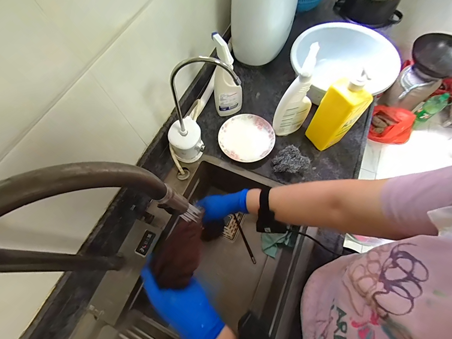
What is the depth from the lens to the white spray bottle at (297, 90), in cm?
56.7
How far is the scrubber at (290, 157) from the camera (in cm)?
61.1
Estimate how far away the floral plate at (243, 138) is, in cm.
67.4
